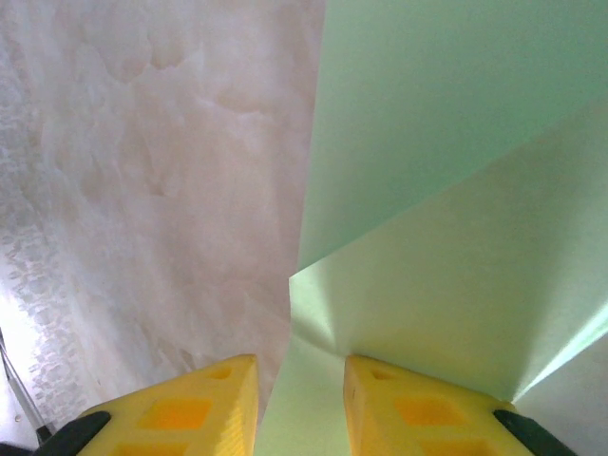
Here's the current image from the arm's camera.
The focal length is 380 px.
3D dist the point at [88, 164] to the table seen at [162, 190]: 7 cm.
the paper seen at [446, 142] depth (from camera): 7 cm.
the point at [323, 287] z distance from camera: 9 cm.
